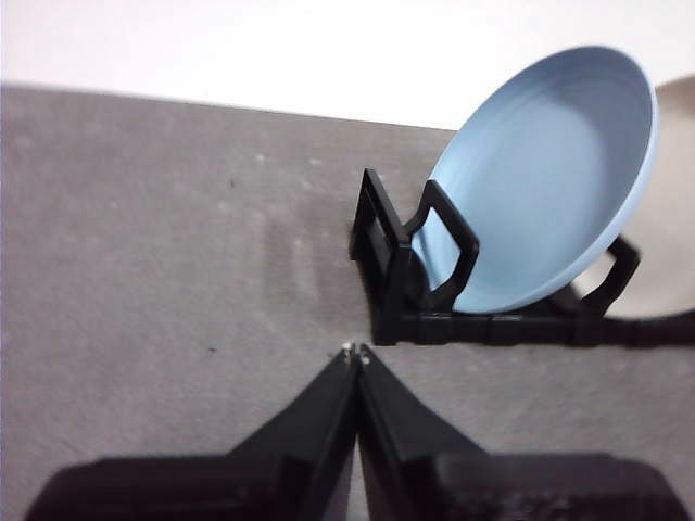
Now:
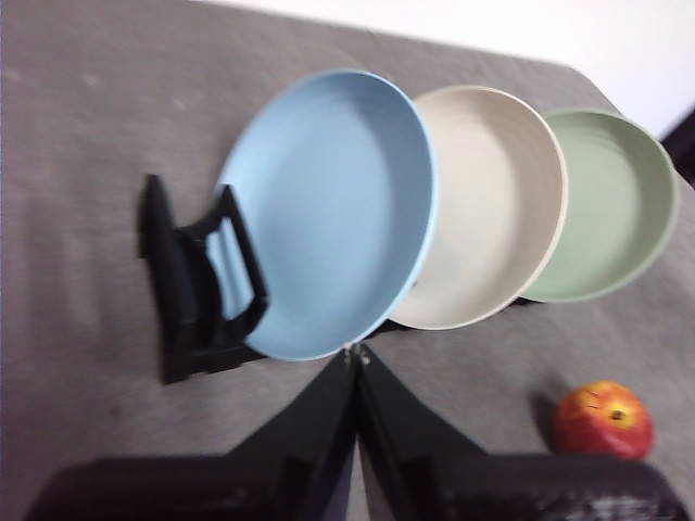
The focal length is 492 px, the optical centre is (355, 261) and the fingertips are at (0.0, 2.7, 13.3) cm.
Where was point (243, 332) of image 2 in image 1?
[452, 293]
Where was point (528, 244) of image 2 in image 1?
out of view
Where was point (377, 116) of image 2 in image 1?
[586, 90]
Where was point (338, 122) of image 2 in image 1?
[546, 109]
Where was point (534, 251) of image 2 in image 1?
out of view
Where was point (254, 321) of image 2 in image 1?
[464, 277]
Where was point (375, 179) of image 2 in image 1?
[585, 148]
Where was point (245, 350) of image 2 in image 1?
[454, 321]
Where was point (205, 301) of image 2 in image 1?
[412, 273]
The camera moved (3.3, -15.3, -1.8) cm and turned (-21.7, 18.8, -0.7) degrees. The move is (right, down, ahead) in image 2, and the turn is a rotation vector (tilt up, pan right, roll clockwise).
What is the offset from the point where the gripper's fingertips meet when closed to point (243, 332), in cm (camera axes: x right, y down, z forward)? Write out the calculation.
Match in image 1: (452, 293)
Lens distortion: small
Without the rotation = (452, 293) rotated by (21.7, -18.8, 0.7) degrees = (288, 100)
Parallax in y = 100 - 332 = -232 px
Pixels from centre = 100 - 261 = -161 px
Depth = (focal length × move down - pixels from centre × move ahead) / parallax = (492 × (-15.3) - (-161) × (-1.8)) / (-232) = (-7527.6 - 289.8) / (-232) = -7817.4 / (-232) = 33.7 cm
Right of the camera = (x - centre x) × depth / focal length = (243 - 355) × 33.7 / 492 = -7.7 cm
Down from the camera = (y - centre y) × depth / focal length = (332 - 261) × 33.7 / 492 = 4.9 cm
From the fingertips = (right, down, depth) - fingertips = (-7.7, 4.9, 33.7) - (0.0, 2.7, 13.3) = (-7.7, 2.2, 20.4) cm
If I closed now, would that point be between the fingertips? no
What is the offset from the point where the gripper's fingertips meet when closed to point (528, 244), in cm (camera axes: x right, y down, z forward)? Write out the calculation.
Match in image 1: out of view, so can't triangulate
Depth ≈ 36.4 cm
Right of the camera = (x - centre x) × depth / focal length = (528 - 355) × 36.4 / 492 = 12.8 cm
Down from the camera = (y - centre y) × depth / focal length = (244 - 261) × 36.4 / 492 = -1.3 cm
From the fingertips = (right, down, depth) - fingertips = (12.8, -1.3, 36.4) - (0.0, 2.7, 13.3) = (12.8, -4.0, 23.1) cm
If I closed now, would that point be between the fingertips? no
